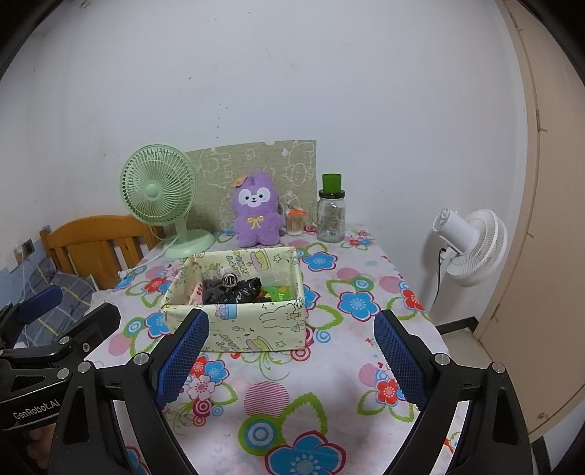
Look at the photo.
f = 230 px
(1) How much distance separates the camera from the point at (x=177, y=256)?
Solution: approx. 59.0cm
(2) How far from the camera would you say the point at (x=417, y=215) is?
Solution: approx. 73.6cm
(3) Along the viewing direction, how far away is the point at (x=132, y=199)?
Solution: approx. 46.7cm
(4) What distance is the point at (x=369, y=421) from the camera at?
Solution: approx. 19.7cm
